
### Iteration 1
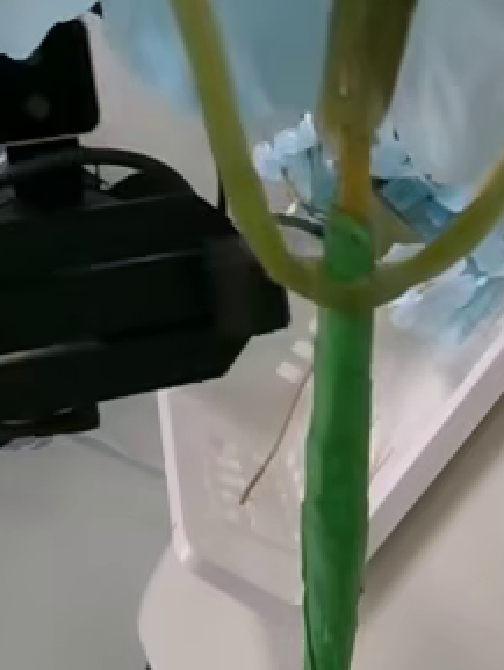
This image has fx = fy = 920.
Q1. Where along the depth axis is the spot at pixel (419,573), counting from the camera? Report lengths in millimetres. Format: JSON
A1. {"answer_mm": 591}

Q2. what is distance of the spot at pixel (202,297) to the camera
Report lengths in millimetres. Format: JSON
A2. {"answer_mm": 317}


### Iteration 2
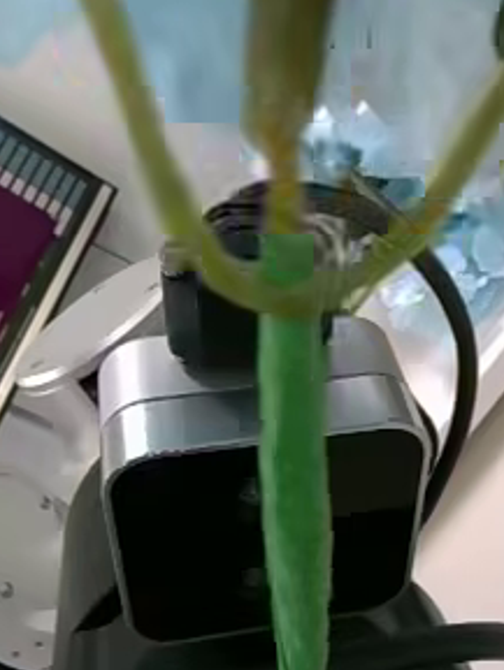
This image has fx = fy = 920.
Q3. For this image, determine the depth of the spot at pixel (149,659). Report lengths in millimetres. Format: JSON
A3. {"answer_mm": 162}

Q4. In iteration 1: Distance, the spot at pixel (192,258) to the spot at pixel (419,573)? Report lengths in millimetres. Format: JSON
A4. {"answer_mm": 356}


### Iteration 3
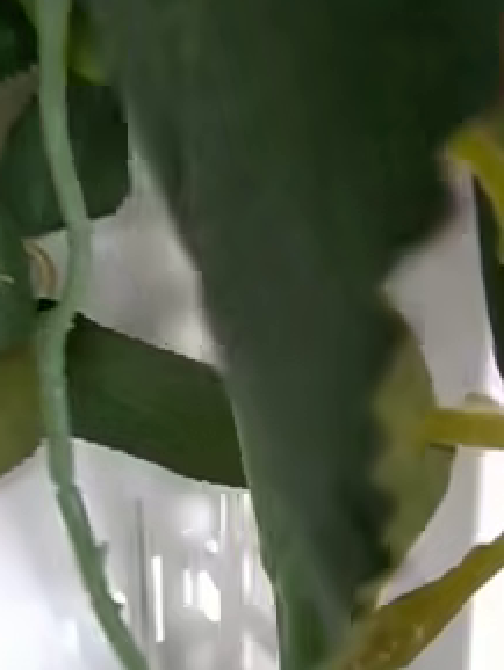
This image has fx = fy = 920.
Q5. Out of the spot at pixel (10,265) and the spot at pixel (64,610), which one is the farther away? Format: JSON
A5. {"answer": "spot at pixel (64,610)"}

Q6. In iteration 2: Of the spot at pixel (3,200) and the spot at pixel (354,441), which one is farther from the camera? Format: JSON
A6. {"answer": "spot at pixel (3,200)"}


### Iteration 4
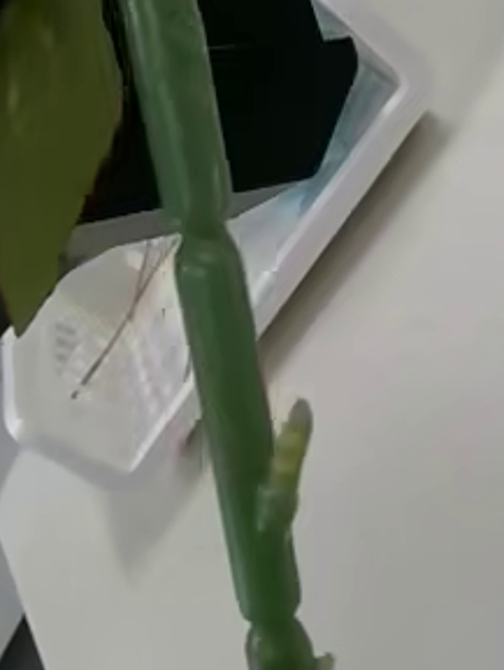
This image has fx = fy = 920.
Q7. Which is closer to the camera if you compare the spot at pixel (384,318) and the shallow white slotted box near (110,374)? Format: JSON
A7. {"answer": "spot at pixel (384,318)"}

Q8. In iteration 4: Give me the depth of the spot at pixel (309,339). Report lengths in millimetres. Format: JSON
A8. {"answer_mm": 597}

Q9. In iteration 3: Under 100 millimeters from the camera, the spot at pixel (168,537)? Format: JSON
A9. {"answer": false}

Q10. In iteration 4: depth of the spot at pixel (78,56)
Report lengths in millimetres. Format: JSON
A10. {"answer_mm": 81}

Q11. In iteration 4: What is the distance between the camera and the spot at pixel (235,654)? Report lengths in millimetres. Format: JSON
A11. {"answer_mm": 522}

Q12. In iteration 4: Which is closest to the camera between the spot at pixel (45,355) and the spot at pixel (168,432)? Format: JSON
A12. {"answer": "spot at pixel (168,432)"}

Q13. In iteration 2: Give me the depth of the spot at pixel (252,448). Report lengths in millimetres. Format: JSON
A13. {"answer_mm": 116}

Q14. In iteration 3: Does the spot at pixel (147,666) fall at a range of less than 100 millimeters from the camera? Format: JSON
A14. {"answer": false}

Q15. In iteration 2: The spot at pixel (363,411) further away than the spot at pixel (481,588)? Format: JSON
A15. {"answer": false}

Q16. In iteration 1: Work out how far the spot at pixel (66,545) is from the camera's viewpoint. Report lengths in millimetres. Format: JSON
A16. {"answer_mm": 2463}

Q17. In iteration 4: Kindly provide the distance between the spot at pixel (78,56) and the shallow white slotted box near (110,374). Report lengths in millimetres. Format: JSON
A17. {"answer_mm": 685}

